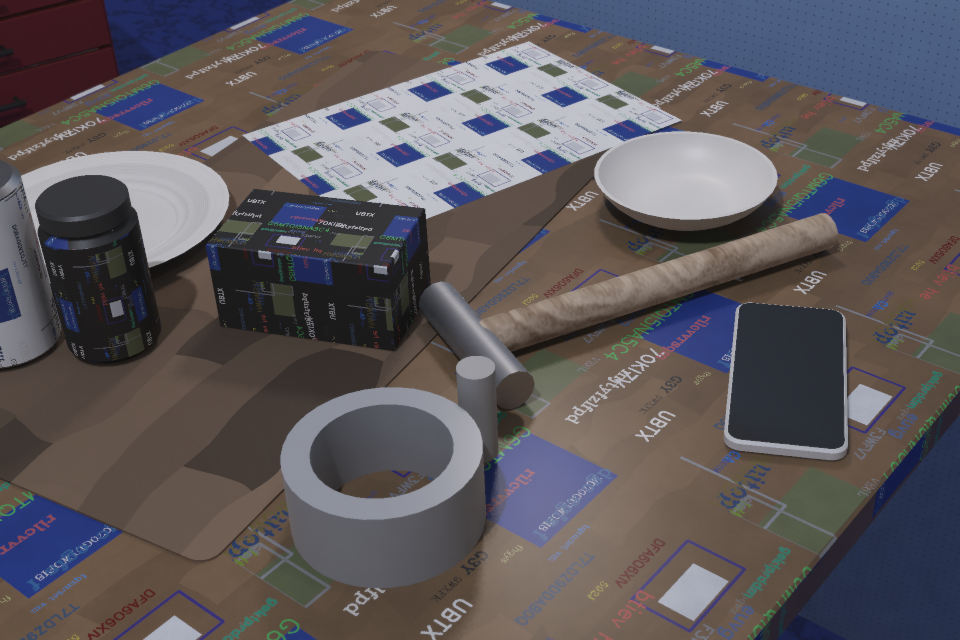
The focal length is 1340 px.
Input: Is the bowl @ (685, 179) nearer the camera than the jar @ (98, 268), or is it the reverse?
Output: jar
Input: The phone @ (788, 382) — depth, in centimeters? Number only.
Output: 80.2
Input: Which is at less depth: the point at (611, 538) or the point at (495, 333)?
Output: point at (611, 538)
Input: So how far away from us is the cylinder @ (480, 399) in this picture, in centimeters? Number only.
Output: 73.9
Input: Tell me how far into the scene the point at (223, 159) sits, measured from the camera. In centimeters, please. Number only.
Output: 107.8
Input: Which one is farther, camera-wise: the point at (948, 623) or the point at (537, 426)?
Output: point at (948, 623)
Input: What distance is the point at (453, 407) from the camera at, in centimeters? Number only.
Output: 73.1
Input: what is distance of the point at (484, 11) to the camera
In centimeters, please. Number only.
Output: 131.4
